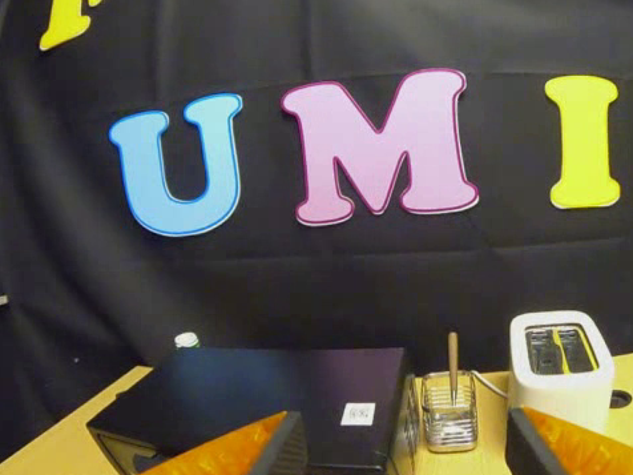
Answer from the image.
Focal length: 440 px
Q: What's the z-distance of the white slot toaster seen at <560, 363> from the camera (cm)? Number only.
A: 42.3
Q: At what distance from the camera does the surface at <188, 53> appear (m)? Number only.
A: 0.854
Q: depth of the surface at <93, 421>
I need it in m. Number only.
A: 0.403
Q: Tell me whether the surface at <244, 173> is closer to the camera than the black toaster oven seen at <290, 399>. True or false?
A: False.
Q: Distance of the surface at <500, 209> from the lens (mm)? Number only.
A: 787
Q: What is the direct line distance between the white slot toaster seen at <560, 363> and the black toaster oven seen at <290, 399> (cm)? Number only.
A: 30.5
